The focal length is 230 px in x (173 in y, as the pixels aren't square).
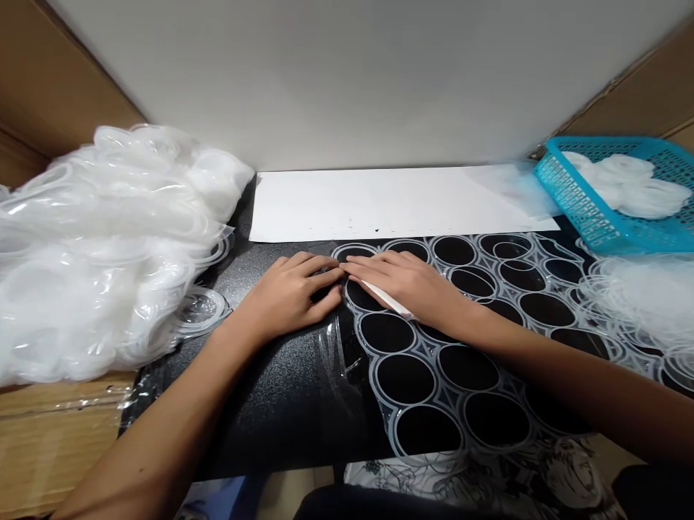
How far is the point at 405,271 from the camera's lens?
24.4cm

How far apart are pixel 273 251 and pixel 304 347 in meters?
0.170

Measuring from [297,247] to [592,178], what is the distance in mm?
487

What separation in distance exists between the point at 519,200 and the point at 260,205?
43.8cm

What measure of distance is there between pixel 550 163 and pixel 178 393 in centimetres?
62.9

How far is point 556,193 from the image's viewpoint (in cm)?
38.4

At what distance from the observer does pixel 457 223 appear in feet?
1.201

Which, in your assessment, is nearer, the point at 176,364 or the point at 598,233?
the point at 176,364

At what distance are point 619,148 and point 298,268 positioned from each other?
591mm

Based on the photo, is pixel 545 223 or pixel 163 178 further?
pixel 545 223

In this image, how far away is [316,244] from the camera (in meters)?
0.326

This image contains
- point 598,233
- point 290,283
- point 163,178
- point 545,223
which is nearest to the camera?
point 290,283

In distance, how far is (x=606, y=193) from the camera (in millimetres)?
373

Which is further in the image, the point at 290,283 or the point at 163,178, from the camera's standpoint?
the point at 163,178

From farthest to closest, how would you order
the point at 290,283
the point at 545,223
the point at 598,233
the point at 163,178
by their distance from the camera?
the point at 545,223 → the point at 598,233 → the point at 163,178 → the point at 290,283

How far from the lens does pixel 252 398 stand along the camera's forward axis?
0.769 feet

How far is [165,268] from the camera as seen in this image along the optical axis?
0.242 m

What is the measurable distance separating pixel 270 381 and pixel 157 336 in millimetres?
141

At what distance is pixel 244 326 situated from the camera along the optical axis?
21.5 cm

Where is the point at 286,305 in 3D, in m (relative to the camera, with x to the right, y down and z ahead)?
(-0.060, 0.060, 0.222)

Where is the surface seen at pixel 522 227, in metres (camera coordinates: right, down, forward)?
(0.273, -0.070, 0.368)

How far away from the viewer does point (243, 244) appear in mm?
316

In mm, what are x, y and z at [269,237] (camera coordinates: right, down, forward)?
(-114, -45, 321)
